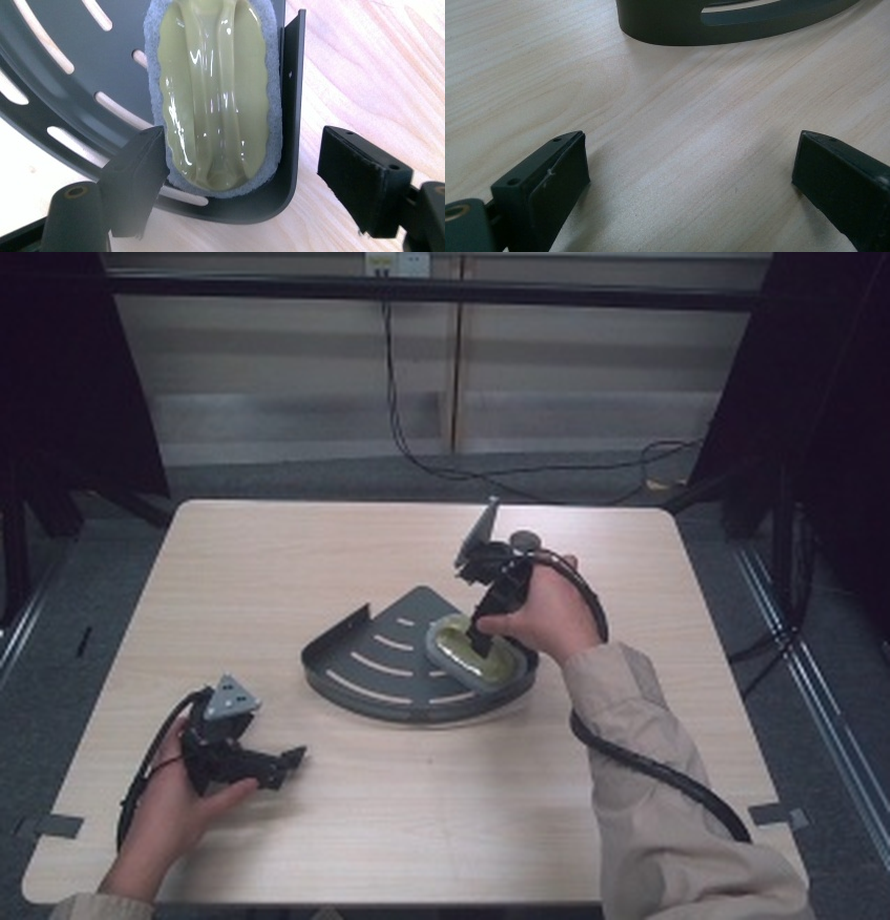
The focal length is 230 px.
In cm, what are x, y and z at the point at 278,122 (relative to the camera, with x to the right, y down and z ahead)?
(3.5, -0.2, 14.3)

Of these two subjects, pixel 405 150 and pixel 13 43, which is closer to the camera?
pixel 13 43

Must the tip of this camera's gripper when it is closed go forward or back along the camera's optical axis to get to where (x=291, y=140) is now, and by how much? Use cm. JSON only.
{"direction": "forward", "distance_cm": 2.2}

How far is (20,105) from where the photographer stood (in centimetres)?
13.9

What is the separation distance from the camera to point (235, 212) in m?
0.14

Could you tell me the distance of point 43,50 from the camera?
6.12 inches

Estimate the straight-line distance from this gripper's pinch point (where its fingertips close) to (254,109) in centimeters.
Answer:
2.8

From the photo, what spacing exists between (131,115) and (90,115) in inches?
1.15

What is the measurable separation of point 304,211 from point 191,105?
127 mm

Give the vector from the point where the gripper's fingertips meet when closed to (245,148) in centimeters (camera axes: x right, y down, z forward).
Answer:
(0.4, 0.7, 1.9)

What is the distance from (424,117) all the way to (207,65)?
167 mm

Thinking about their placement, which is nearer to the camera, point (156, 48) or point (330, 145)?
point (330, 145)

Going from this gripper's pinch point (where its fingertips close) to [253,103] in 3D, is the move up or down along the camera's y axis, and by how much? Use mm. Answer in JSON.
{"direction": "up", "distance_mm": 19}

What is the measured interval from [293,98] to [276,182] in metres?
0.06

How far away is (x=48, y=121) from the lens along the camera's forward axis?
0.488 ft

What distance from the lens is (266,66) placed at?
5.26 inches

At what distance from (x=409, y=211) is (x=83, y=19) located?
19.7 centimetres

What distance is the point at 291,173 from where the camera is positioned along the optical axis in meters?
0.13

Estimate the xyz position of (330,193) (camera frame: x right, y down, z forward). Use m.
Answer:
(0.086, 0.054, 0.179)

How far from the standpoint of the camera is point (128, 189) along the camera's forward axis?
0.220ft

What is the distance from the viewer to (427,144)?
6.80 inches

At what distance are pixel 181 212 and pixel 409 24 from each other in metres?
0.20

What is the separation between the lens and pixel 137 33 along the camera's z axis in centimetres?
15.5

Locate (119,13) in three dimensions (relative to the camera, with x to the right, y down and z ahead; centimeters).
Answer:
(-6.9, -7.6, 15.2)

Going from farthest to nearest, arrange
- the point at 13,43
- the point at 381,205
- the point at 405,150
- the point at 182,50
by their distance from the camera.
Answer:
1. the point at 405,150
2. the point at 13,43
3. the point at 182,50
4. the point at 381,205

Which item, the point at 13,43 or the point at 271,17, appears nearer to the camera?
the point at 271,17

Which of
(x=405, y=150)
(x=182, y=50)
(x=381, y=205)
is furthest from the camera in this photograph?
(x=405, y=150)
